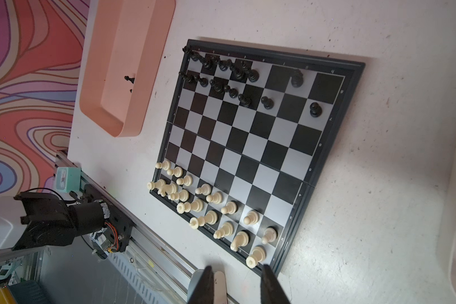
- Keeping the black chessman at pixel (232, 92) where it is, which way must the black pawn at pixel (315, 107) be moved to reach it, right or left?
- Left
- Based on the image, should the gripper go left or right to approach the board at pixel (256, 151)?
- Right
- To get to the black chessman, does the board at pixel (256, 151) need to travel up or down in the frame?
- Up
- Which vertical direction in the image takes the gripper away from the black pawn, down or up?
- Down
